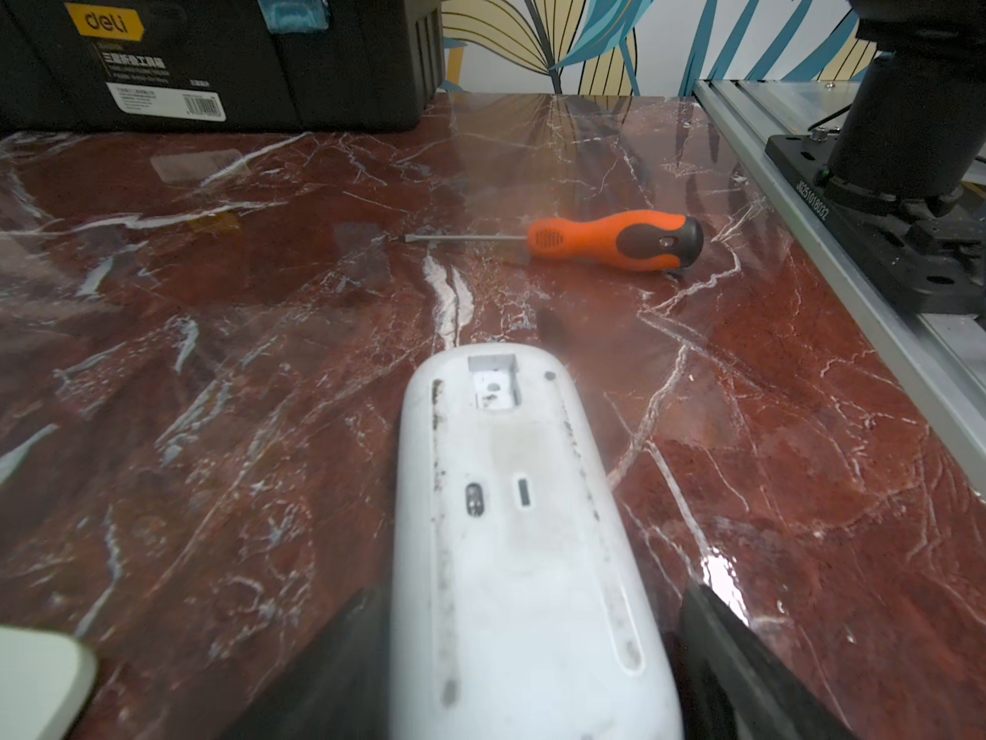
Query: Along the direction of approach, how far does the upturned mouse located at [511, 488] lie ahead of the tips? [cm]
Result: 1.3
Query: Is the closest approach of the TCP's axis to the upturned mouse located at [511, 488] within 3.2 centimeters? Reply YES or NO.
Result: YES
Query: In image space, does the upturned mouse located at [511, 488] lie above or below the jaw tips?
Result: above
